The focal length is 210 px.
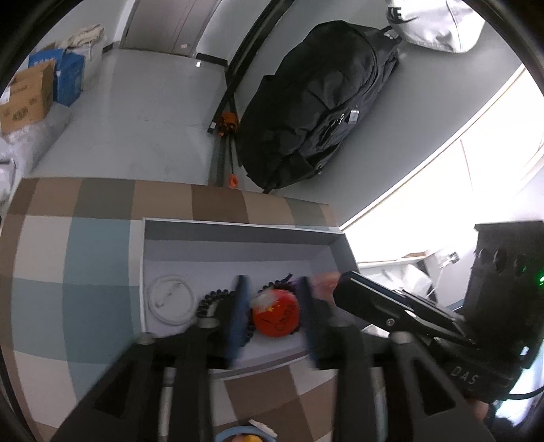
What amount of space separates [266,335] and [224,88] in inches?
69.14

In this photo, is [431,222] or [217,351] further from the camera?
[431,222]

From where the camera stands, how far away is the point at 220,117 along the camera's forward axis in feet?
3.021

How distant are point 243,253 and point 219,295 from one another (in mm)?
43

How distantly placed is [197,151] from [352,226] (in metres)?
0.746

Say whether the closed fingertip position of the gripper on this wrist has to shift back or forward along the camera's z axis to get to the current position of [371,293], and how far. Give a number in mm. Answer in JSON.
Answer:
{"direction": "back", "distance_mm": 25}

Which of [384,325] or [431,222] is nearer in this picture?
[384,325]

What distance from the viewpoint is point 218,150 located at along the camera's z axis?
912 millimetres

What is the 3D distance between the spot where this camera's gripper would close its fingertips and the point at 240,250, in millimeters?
55

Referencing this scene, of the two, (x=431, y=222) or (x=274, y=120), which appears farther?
(x=431, y=222)

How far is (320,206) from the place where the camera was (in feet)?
1.036

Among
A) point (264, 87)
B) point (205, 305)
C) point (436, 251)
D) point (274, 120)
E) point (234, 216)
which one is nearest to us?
point (205, 305)

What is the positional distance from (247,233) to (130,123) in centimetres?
100.3

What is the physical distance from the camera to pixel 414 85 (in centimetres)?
25.6

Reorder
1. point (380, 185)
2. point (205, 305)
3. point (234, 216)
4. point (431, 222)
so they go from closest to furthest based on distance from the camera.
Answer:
1. point (205, 305)
2. point (234, 216)
3. point (380, 185)
4. point (431, 222)

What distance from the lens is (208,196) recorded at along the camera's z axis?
0.220m

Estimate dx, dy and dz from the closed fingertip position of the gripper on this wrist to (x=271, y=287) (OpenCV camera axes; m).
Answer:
(0.000, 0.013, 0.048)

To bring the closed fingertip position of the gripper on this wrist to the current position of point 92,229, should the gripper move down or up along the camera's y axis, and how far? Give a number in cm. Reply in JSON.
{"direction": "up", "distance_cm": 3.7}

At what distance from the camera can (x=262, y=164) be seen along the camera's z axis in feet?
1.479

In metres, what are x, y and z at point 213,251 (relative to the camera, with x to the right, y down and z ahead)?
(-0.047, 0.016, 0.166)

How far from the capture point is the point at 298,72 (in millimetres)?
322

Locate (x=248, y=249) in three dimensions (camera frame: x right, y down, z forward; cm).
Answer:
(-2.0, 1.5, 17.8)

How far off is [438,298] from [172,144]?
2041mm

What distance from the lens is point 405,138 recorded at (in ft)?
0.976

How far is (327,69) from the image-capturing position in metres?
0.272

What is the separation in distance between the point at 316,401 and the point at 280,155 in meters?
0.421

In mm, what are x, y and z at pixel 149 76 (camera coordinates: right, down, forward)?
(-869, -1105, 984)
